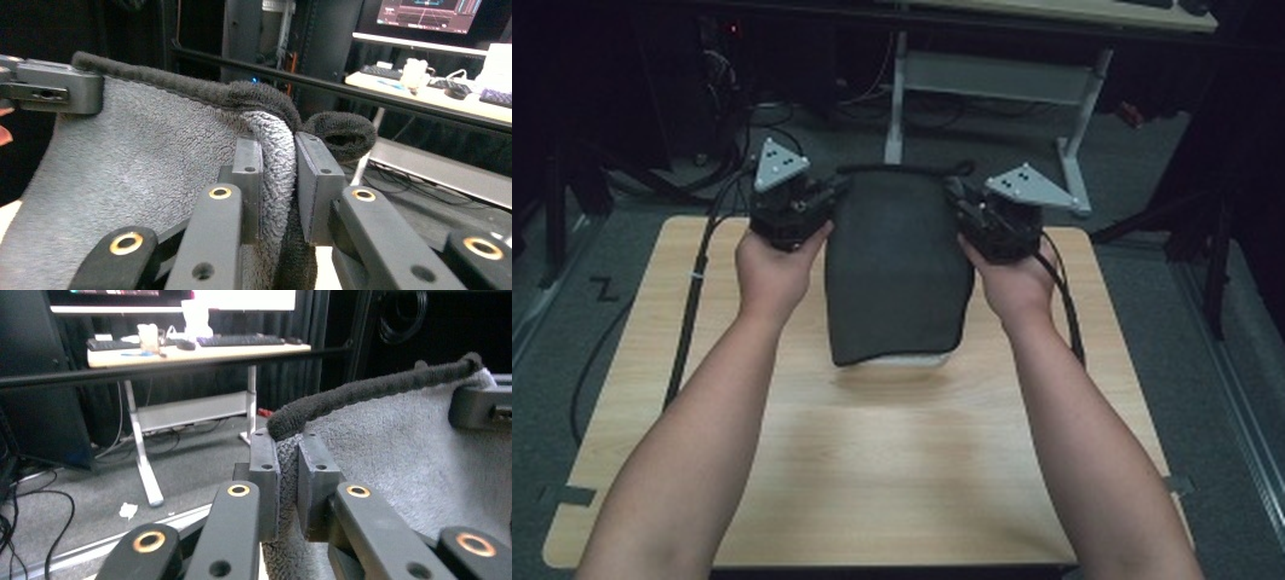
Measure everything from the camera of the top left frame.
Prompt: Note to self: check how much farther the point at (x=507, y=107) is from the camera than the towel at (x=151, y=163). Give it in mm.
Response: 764 mm

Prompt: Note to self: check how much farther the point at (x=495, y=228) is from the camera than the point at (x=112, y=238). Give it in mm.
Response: 1379 mm

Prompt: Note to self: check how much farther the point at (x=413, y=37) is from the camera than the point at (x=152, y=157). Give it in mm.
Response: 1077 mm

